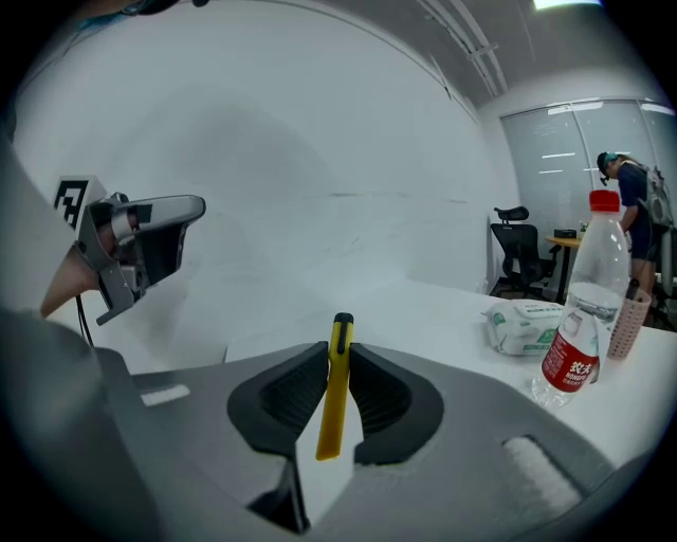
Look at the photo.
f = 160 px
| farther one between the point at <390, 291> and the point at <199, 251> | The point at <390, 291>. |
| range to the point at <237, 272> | 312 millimetres. |
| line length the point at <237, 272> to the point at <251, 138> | 315 millimetres. |
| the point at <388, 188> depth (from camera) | 496 millimetres. |
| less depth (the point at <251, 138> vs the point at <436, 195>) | The point at <251, 138>. |
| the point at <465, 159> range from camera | 856 millimetres. |
